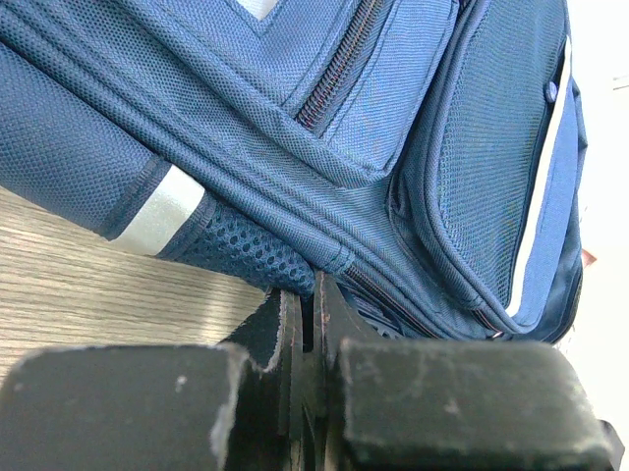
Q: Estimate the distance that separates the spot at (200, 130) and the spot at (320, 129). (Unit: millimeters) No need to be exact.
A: ~35 millimetres
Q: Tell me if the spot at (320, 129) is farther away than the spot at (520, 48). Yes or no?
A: no
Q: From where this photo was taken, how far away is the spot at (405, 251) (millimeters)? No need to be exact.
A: ~158 millimetres
